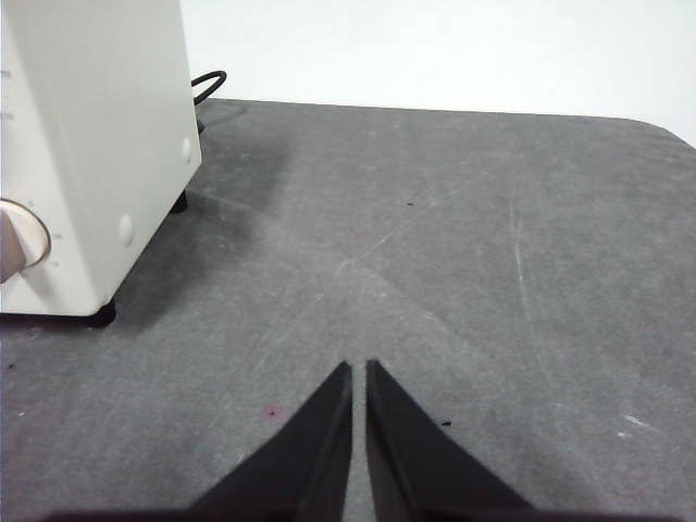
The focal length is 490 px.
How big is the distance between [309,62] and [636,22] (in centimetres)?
42.0

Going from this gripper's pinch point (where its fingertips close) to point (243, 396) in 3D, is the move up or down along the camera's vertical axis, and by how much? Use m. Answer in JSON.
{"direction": "down", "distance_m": 0.043}

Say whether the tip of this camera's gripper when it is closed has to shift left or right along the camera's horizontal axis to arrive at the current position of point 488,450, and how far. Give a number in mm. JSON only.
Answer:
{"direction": "right", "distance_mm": 63}

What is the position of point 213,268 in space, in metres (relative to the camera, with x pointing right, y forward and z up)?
(-0.103, 0.353, -0.006)

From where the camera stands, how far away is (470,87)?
67.2 centimetres

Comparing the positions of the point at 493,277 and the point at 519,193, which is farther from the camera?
the point at 519,193

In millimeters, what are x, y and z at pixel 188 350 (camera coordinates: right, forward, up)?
(-97, 284, -53)

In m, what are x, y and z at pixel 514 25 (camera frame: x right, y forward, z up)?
(0.201, 0.627, 0.298)

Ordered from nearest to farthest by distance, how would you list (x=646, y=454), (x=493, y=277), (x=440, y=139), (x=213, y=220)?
(x=646, y=454) → (x=493, y=277) → (x=213, y=220) → (x=440, y=139)

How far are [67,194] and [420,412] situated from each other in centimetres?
20.5

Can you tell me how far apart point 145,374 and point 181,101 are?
20.4cm

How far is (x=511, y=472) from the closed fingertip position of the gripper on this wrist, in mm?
146

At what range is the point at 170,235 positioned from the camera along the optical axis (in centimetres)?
38.5

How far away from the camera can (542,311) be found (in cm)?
32.9

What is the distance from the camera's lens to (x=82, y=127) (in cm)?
23.3

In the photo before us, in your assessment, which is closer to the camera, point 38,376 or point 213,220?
point 38,376

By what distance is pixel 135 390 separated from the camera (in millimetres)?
259

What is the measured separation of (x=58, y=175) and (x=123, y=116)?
7.0 centimetres

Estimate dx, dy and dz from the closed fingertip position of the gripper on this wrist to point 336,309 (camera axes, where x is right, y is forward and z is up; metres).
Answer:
(-0.014, 0.198, -0.003)

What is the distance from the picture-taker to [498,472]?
0.753 feet

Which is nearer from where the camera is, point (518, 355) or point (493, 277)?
point (518, 355)

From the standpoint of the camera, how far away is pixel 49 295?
255 mm

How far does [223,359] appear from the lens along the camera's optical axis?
28.1 cm

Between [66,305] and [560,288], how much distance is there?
312mm

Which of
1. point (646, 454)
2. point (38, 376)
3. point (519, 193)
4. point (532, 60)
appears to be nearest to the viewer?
point (646, 454)

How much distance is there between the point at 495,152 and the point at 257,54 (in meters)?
0.341

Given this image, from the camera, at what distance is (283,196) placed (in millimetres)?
450
